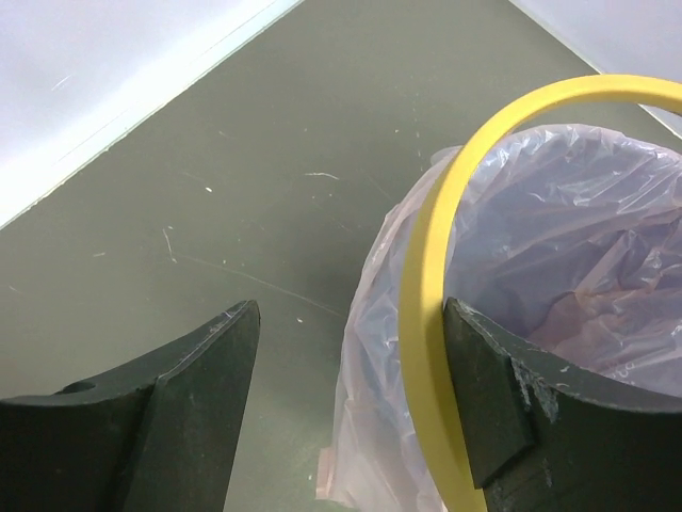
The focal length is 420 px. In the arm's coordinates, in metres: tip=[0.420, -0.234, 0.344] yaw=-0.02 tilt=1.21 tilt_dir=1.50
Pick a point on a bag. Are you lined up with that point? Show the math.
Bag: at (565, 248)
Spot straight below the gripper: (311, 370)
Gap right in the image ≈ 0.188 m
Gap up in the image ≈ 0.082 m
Image right, in the arm's axes = (cos(yaw), sin(yaw)) = (cos(-0.02), sin(-0.02)) = (1.000, -0.020)
Image up, in the arm's axes = (-sin(yaw), cos(yaw)) = (0.020, 1.000)
Move = gap right × image right + gap up × image up = 0.188 × (1.000, -0.020) + 0.082 × (0.020, 1.000) = (0.190, 0.078) m
Goal = tip + move = (0.420, -0.234) + (0.190, 0.078) = (0.610, -0.156) m
Length of the move = √(0.190² + 0.078²) = 0.205 m
Lined up (within 0.02 m)? 0.205 ≥ 0.02, so no
